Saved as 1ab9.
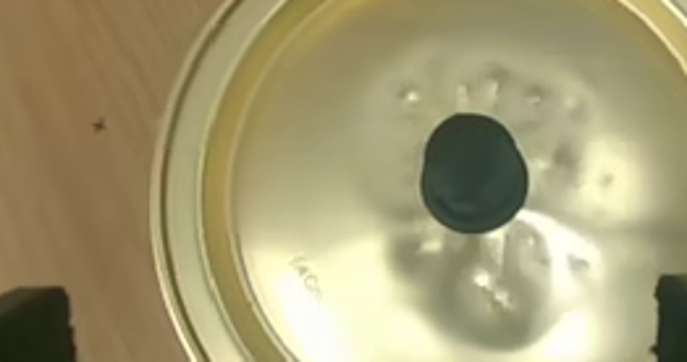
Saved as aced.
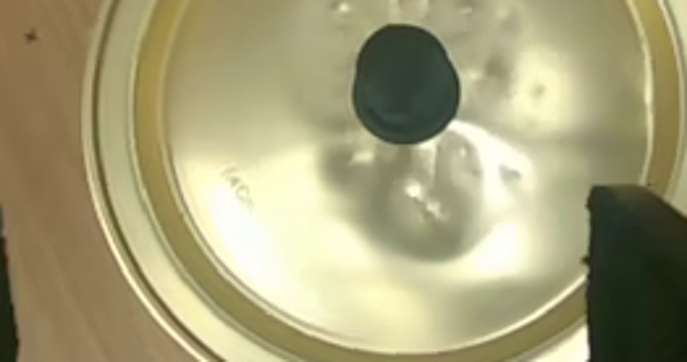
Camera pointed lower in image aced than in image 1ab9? yes
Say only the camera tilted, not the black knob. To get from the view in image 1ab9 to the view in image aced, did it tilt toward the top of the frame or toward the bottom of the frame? toward the bottom of the frame
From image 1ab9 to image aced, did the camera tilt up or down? down
